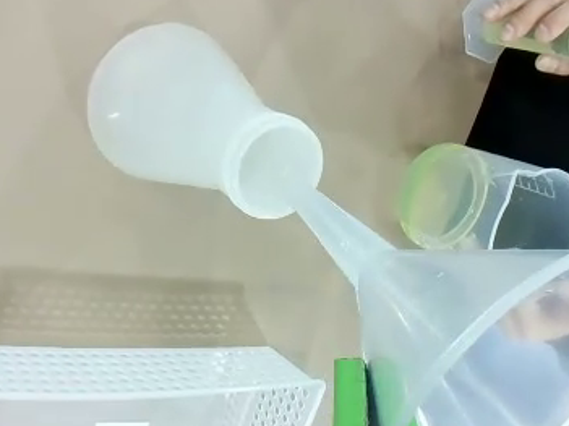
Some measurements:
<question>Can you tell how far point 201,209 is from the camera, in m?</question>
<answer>About 0.438 m</answer>
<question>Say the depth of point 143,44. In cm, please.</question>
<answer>About 35.8 cm</answer>
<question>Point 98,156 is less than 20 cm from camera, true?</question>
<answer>No</answer>
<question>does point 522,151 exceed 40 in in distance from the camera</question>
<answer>No</answer>
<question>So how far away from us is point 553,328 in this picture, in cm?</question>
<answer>About 15.4 cm</answer>
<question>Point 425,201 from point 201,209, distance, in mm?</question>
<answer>About 191 mm</answer>
